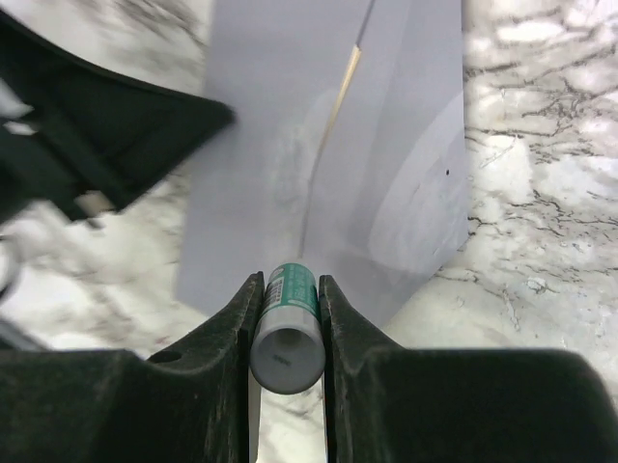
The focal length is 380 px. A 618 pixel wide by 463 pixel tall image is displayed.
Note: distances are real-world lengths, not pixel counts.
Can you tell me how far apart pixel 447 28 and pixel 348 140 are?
0.067 meters

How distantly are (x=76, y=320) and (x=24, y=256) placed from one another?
0.080 m

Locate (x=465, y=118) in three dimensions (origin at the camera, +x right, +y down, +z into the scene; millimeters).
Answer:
(71, -53, 173)

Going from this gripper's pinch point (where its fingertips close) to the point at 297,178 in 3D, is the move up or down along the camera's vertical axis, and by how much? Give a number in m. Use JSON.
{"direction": "up", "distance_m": 0.050}

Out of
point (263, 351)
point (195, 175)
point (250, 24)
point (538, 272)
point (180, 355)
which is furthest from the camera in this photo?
point (195, 175)

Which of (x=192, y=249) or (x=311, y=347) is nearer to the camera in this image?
(x=311, y=347)

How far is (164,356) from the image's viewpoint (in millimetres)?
73

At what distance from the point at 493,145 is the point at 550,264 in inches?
2.38

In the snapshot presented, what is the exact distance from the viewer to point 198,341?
3.31 inches

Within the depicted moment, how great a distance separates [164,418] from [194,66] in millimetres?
223

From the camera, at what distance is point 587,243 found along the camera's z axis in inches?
6.42

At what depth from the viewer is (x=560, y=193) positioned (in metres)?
0.164

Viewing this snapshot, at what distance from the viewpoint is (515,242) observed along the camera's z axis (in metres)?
0.175

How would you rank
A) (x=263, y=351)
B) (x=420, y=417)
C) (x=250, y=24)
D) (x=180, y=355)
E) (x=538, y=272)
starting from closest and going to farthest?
(x=420, y=417) < (x=180, y=355) < (x=263, y=351) < (x=538, y=272) < (x=250, y=24)

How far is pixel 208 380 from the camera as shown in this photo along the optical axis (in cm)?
6.3

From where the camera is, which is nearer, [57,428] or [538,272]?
[57,428]

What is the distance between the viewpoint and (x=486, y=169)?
0.570 ft

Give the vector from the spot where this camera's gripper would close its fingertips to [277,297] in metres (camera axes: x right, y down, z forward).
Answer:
(-0.005, 0.000, -0.032)

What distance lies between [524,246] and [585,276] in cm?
2.8

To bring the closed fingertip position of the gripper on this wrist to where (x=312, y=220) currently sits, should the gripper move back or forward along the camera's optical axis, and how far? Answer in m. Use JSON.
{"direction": "forward", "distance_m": 0.064}

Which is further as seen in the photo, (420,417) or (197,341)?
(197,341)

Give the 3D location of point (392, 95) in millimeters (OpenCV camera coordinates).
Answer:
(39, -68, 184)

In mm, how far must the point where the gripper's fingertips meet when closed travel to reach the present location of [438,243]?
81

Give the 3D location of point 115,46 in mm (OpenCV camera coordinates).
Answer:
(-131, -125, 249)

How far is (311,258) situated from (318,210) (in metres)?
0.028

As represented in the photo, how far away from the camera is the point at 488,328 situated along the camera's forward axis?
0.614ft

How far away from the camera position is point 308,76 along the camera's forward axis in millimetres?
199
